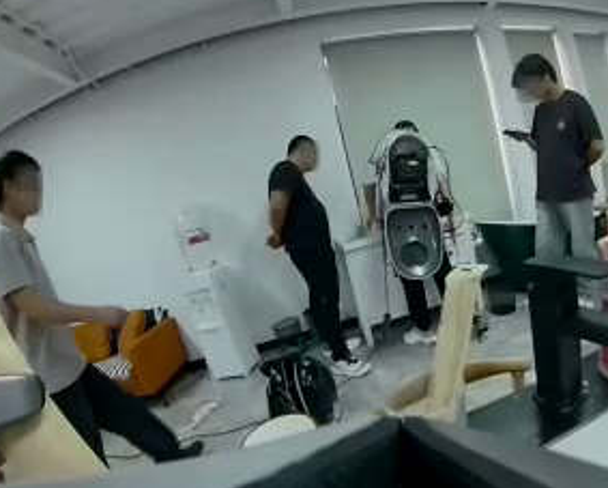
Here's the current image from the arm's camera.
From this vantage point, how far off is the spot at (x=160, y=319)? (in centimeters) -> About 287.8 cm
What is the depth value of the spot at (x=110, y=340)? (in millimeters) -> About 2814 mm
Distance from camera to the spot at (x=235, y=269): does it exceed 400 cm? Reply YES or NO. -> NO
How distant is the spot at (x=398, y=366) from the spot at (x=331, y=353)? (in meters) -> About 0.459 m
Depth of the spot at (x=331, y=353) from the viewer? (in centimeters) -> About 211.7 cm
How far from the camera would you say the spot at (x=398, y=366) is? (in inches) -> About 75.0 in
